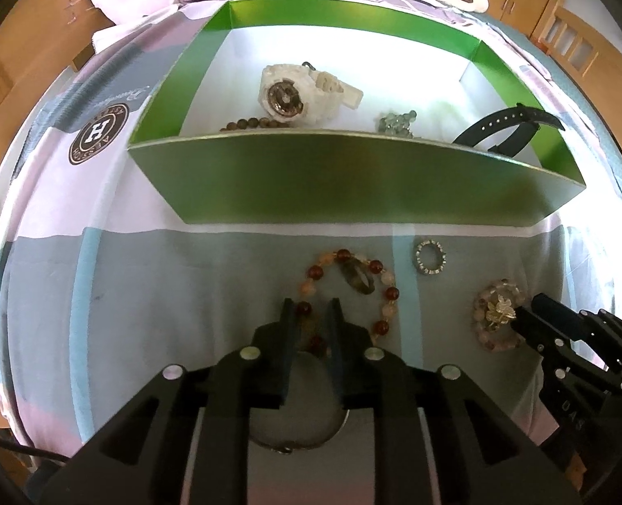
Which has the larger depth value, the green box at <350, 179> or the bedsheet at <125, 268>?
Answer: bedsheet
I need the actual distance from the bedsheet at <125, 268> to the green box at <350, 179>, not the on-screen one. Answer in cm. Just the number.
Answer: 13.9
What is the distance between the camera and the spot at pixel <330, 243>, in cm? Just the number.
Answer: 14.1
Say the depth of the spot at pixel <296, 116>. Answer in cm. Just the number.
Answer: 15.3
in the picture how much farther away the spot at pixel <171, 55> is than the spot at pixel <225, 343>
Answer in cm. Just the number.
Answer: 8.4
Give the depth of the spot at pixel <438, 100> relative to the camera. Answer in cm. Just the number.
Answer: 19.4
